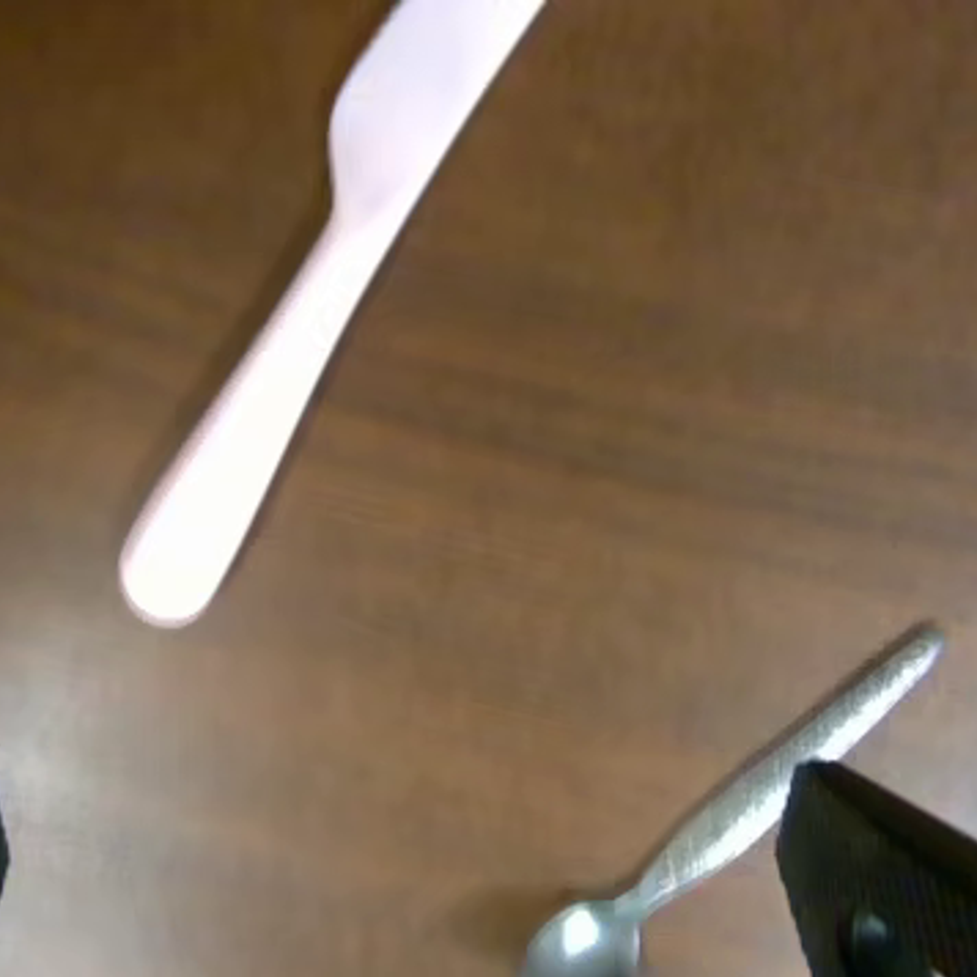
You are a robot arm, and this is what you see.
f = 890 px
(1) Is the grey metal handle further left than the gripper is? Return a boolean.
Solution: false
(2) Relative to my fingertips, how far to the side is the white serrated plastic knife?
Solution: 0.009 m to the right
(3) Tell me whether the grey metal handle is above or below the gripper axis in the wrist view, and how far.
Solution: 0.074 m down
(4) Along the approach vector, what's the offset from the TCP to the white serrated plastic knife?
Solution: 0.113 m
(5) Distance the end effector must still advance to draw even with the grey metal handle?
Solution: 0.072 m
(6) Is moving up or moving down in the wrist cam view what aims the gripper at the white serrated plastic knife?
Solution: up
